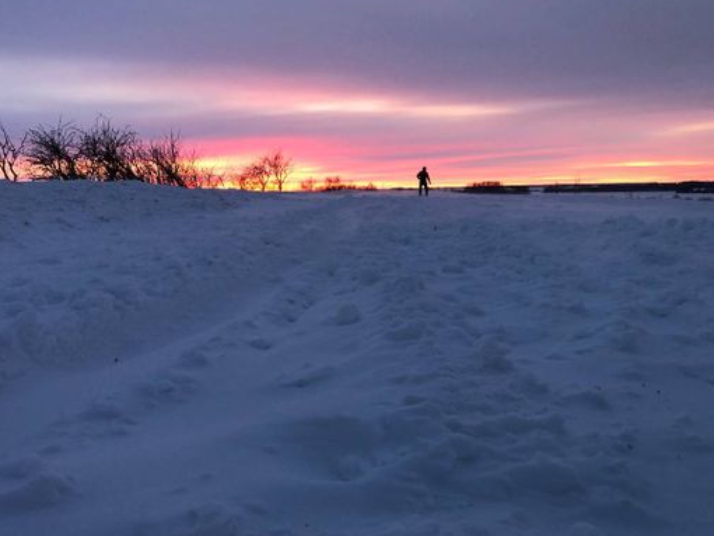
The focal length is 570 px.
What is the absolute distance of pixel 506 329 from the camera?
21.6ft

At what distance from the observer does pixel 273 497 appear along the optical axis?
323 cm

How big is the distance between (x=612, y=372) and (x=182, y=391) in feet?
12.7

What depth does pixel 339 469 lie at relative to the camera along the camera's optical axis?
3.63m

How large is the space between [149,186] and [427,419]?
1910cm

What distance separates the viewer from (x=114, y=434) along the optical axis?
4123 mm

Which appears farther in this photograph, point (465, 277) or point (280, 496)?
point (465, 277)

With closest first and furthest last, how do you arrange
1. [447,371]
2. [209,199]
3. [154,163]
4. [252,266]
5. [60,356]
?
[447,371]
[60,356]
[252,266]
[209,199]
[154,163]

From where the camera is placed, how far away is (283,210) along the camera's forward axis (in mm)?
22525

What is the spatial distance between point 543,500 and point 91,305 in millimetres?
5703

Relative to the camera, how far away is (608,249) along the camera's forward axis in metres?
10.6

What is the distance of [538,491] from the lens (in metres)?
3.38

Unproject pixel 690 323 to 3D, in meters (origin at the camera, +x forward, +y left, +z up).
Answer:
(6.55, -3.81, -0.64)

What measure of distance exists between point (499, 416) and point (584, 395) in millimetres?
1012

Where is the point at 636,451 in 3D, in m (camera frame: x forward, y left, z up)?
(3.87, -1.90, -1.25)

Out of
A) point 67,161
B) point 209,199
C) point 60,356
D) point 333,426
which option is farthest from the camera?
point 67,161

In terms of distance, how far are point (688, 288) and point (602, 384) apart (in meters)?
3.69

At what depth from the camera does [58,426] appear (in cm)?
420

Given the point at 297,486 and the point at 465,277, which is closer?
the point at 297,486

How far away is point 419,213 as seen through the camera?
66.7 ft

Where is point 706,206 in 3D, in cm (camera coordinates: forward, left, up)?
(1963, -1188, 209)

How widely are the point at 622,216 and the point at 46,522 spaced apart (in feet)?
50.3

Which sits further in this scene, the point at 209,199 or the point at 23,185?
the point at 209,199
